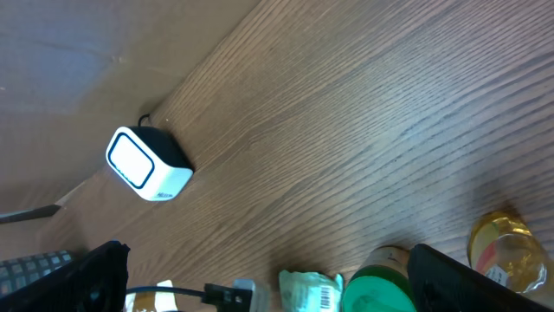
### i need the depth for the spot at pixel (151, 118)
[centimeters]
54.9 centimeters

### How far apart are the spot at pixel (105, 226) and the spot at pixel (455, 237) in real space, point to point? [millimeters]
708 millimeters

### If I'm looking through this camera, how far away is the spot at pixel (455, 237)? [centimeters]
27.9 centimeters

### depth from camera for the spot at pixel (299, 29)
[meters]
0.365 meters

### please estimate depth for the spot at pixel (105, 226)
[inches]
26.2 inches

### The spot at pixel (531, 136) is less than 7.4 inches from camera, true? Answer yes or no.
No

